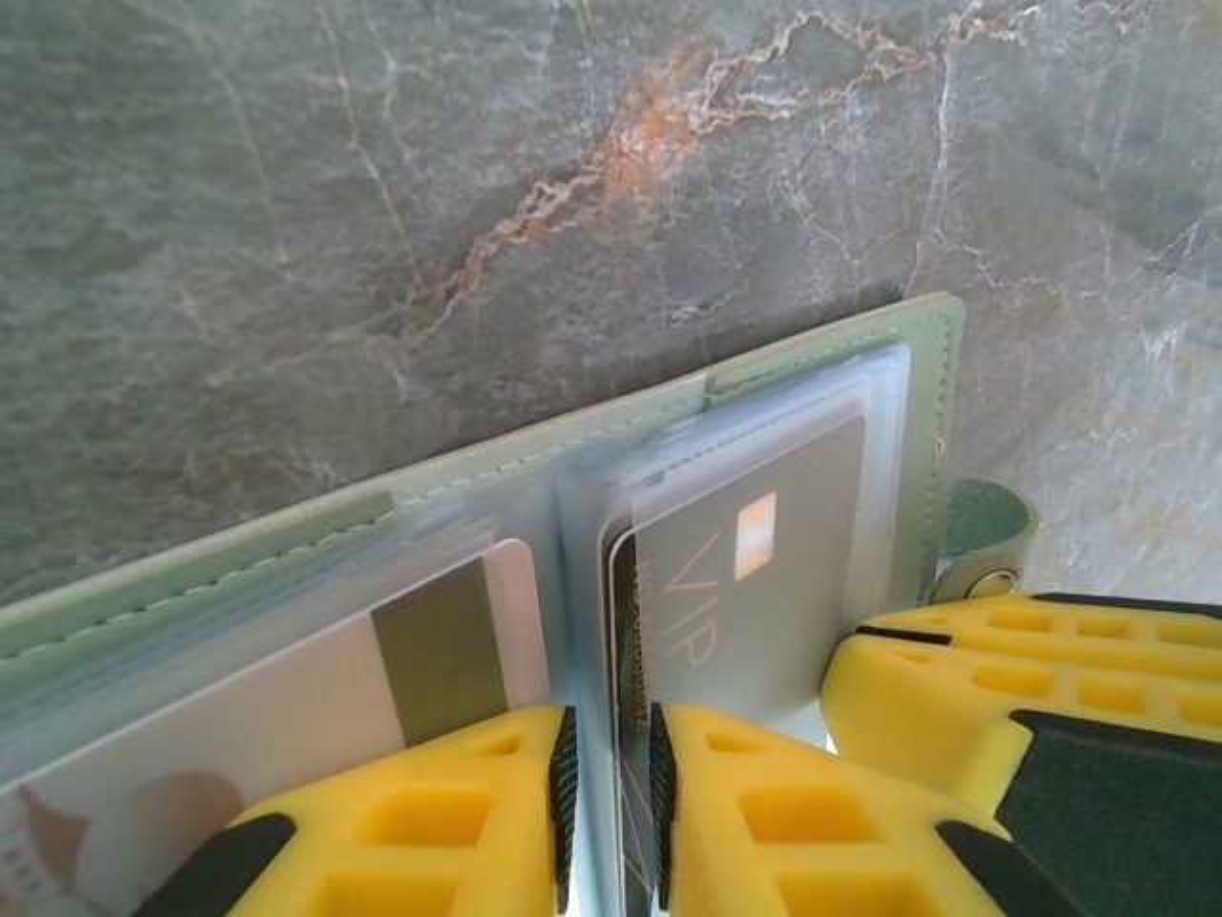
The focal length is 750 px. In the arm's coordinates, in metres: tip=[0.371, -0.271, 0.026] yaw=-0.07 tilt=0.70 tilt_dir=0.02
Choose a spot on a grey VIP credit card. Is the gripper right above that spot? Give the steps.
Grey VIP credit card: pixel (722, 587)
Going straight down, the gripper lands at: (606, 733)
Error right in the image ≈ 0.023 m
Error up in the image ≈ 0.012 m
Image right, in the arm's axes = (cos(yaw), sin(yaw)) = (cos(-0.07), sin(-0.07)) = (0.998, -0.070)
Image up, in the arm's axes = (-sin(yaw), cos(yaw)) = (0.070, 0.998)
Move = error right · image right + error up · image up = 0.023 · (0.998, -0.070) + 0.012 · (0.070, 0.998) = (0.024, 0.010) m
New position = tip + move = (0.371, -0.271) + (0.024, 0.010) = (0.395, -0.261) m
Distance to move = √(0.024² + 0.010²) = 0.026 m
Lined up (within 0.02 m)? 0.026 ≥ 0.02, so no
